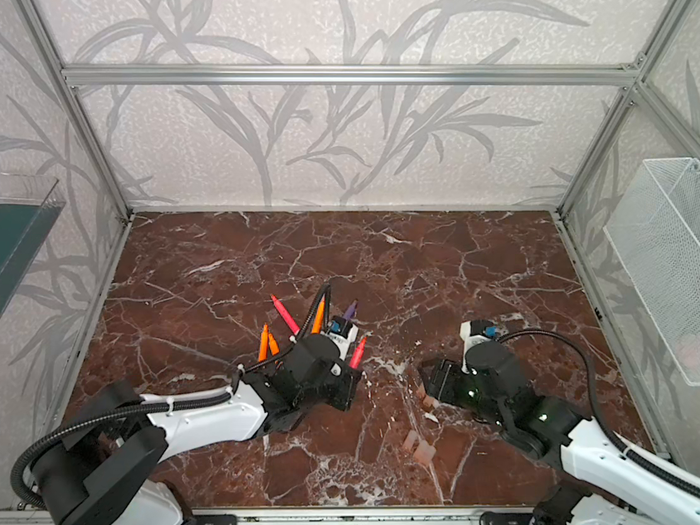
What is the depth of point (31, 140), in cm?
90.6
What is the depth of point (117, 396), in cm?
47.3
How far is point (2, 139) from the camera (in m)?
0.826
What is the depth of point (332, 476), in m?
0.822
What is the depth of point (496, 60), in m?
0.972
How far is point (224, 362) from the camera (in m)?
0.961
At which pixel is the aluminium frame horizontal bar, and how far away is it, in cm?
(72, 75), 95.4 cm
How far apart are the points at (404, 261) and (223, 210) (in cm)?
49.8
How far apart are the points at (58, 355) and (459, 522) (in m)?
0.853
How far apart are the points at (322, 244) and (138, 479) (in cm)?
77.9
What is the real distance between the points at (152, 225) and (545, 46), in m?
1.007
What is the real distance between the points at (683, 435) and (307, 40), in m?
1.058
